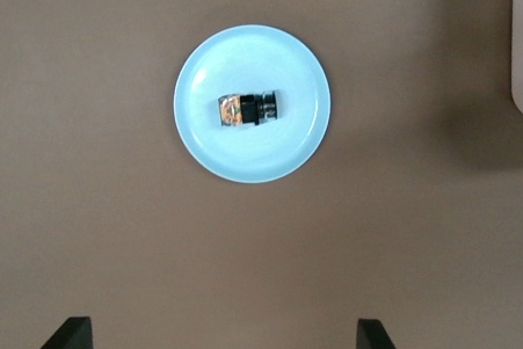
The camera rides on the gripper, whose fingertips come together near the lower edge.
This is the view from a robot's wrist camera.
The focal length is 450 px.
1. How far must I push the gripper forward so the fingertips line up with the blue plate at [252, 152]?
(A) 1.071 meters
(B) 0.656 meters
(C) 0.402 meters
(C)
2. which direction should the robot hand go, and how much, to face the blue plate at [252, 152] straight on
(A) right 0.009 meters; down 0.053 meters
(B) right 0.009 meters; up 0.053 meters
(B)
